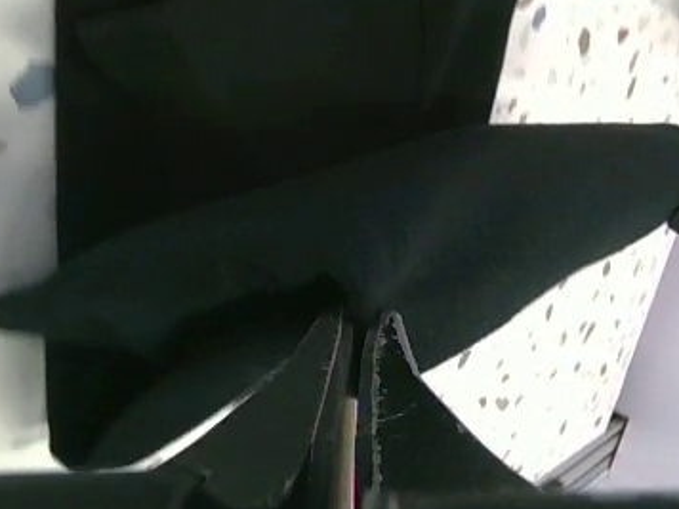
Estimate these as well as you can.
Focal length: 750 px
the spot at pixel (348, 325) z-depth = 13.2 centimetres
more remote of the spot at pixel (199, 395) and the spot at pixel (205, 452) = the spot at pixel (199, 395)
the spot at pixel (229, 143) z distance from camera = 27.3 centimetres
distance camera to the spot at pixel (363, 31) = 30.3 centimetres
